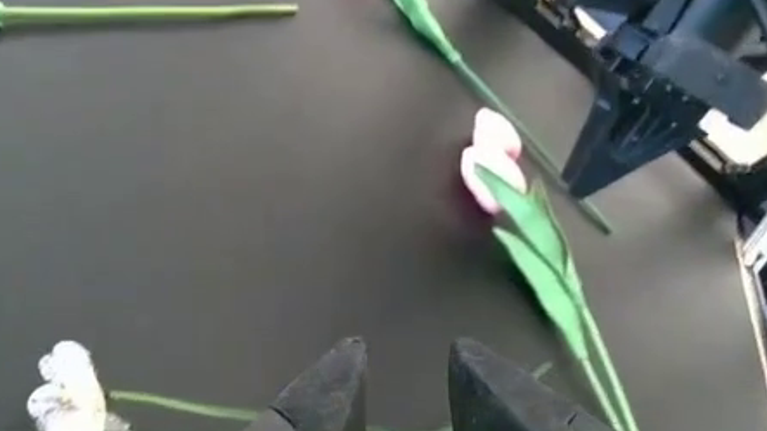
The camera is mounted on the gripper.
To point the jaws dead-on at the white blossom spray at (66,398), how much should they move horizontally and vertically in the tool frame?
9.8 centimeters to the left; 3.7 centimeters down

